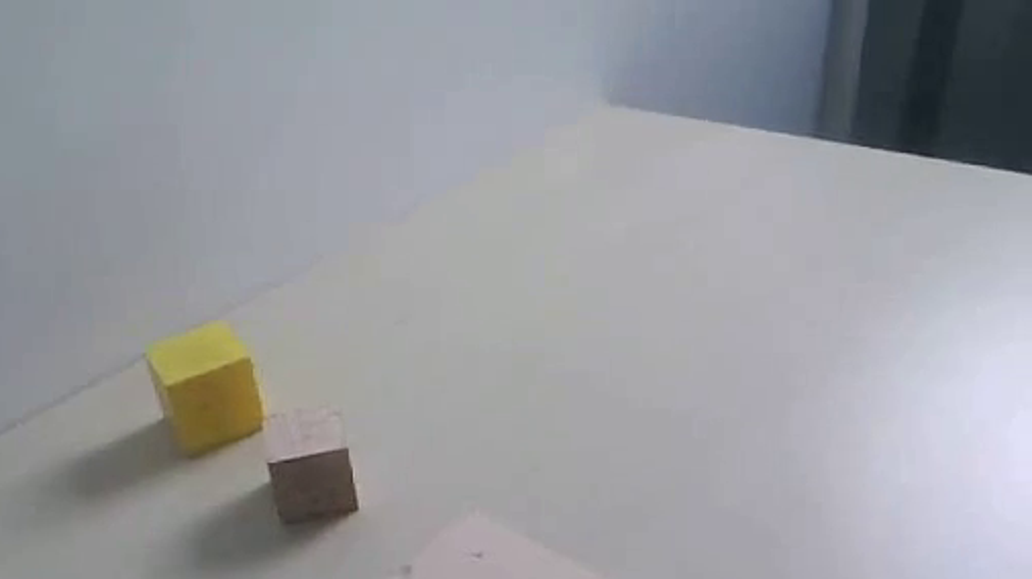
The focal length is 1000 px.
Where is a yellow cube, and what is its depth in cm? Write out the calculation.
Location: (202, 370)
Edges: (188, 333), (229, 441)
Size in pixels = √((229 − 188)² + (441 − 333)²) = 116 px
Actual size ≈ 8.1 cm
Depth = focal length × actual size / size in pixels = 1000 × 8.1 / 116 = 69.8 cm
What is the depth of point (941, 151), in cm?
152.9
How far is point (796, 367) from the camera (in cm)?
67.5
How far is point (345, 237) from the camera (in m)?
0.91
